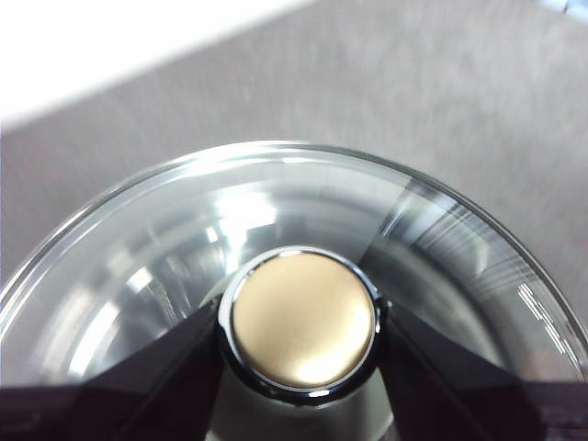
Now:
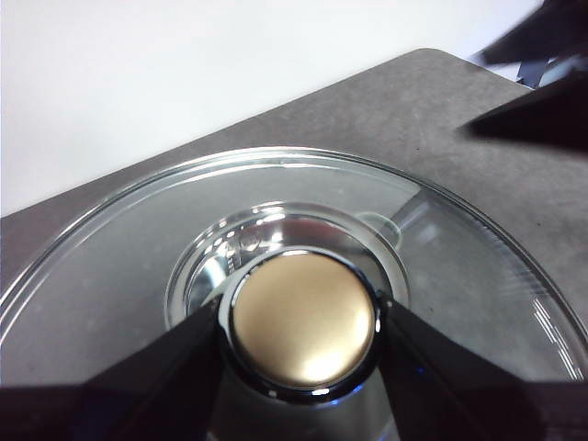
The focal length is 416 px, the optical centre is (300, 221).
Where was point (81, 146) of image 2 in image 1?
out of view
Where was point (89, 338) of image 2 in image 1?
out of view
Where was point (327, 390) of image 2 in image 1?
moved
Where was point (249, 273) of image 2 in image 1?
moved
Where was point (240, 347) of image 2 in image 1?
moved
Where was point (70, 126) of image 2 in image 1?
out of view
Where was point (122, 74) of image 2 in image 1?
out of view
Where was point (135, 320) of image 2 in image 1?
out of view
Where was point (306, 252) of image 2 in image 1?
moved
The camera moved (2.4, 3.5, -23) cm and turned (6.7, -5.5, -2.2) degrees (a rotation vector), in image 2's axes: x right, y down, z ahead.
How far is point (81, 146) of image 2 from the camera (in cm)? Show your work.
Same point in image 1: out of view, so can't triangulate
Depth by eye ~ 71.8 cm
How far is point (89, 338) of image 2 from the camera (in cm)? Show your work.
Same point in image 1: out of view, so can't triangulate
Depth by eye ~ 17.4 cm
